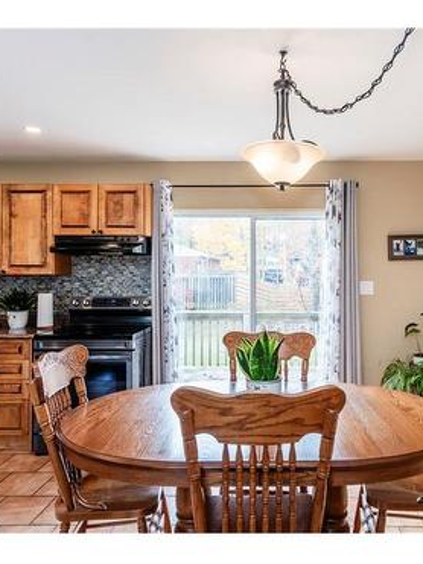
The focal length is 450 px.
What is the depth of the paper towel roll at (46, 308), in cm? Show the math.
Edges: (45, 292), (45, 329)
Actual size ≈ 32.4 cm
Size in the image = 329 - 292 = 37 px
Depth = focal length × actual size / size in the image = 450 × 32.4 / 37 = 394.1 cm
